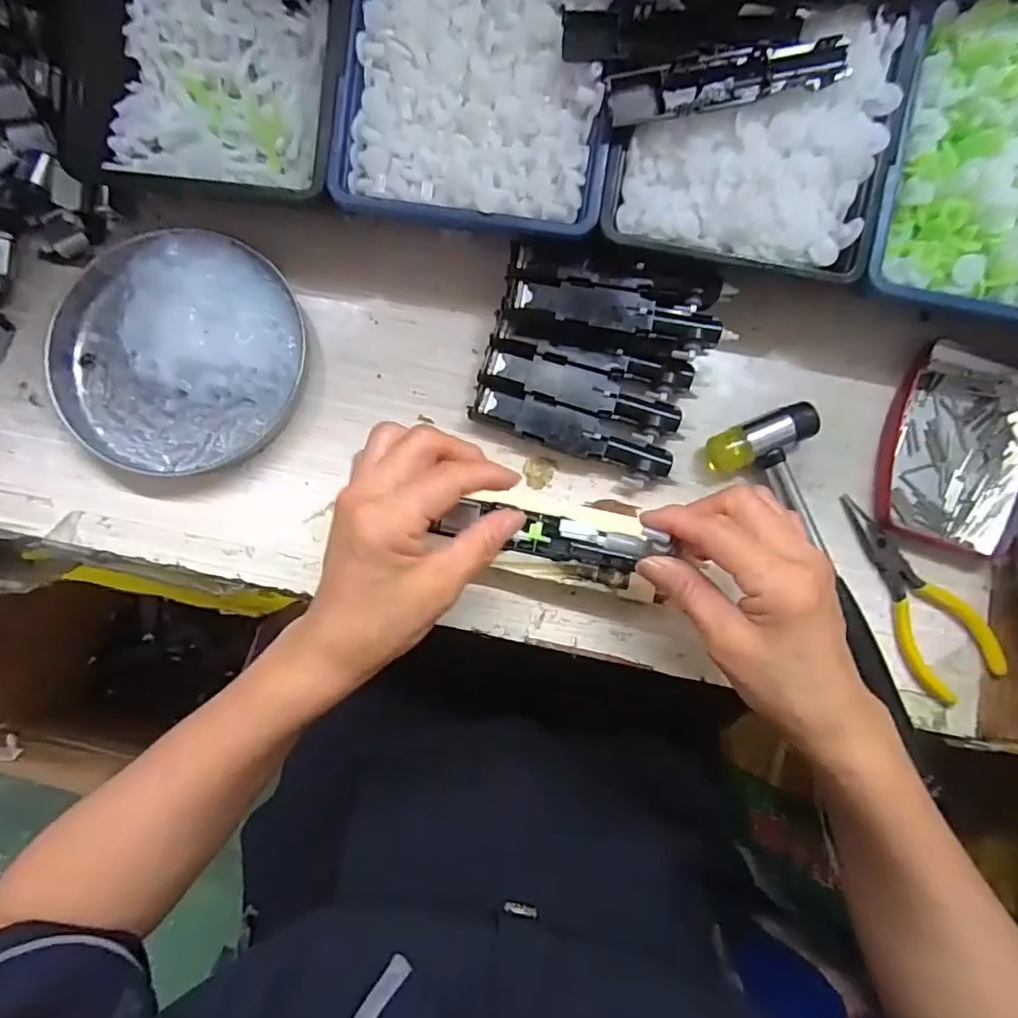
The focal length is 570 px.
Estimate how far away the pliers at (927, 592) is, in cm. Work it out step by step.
Edges: (840, 499), (956, 702)
Real span across the view ≈ 13.7 cm
Apparent span = √((956 - 840)² + (702 - 499)²) = 234 px
Distance from the camera = focal length × real span / apparent span = 570 × 13.7 / 234 = 33.4 cm
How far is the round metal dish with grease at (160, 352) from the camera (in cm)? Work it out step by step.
Edges: (44, 352), (306, 352)
Real span across the view ≈ 15.3 cm
Apparent span = 306 - 44 = 262 px
Distance from the camera = focal length × real span / apparent span = 570 × 15.3 / 262 = 33.3 cm
